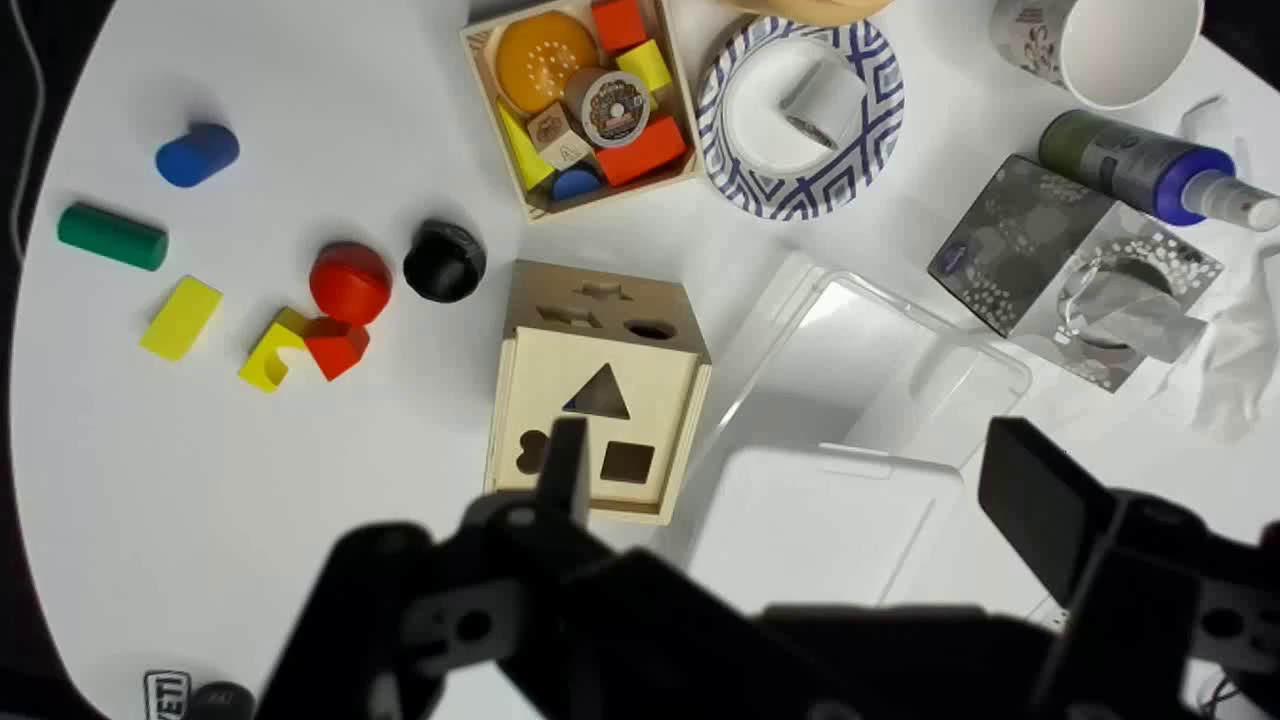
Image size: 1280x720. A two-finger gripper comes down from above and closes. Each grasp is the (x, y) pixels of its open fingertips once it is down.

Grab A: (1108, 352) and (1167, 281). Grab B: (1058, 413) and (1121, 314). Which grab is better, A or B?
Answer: A

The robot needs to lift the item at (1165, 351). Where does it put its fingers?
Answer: [[1098, 353], [1171, 277]]

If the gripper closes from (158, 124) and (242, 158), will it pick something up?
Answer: Yes

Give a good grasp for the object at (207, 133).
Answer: [[173, 120], [225, 186]]

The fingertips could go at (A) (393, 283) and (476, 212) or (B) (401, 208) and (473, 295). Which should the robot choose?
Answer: A

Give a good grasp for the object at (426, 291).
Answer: [[414, 299], [473, 212]]

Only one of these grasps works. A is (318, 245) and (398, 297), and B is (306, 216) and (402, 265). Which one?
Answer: A

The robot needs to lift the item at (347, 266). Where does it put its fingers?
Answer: [[307, 249], [400, 304]]

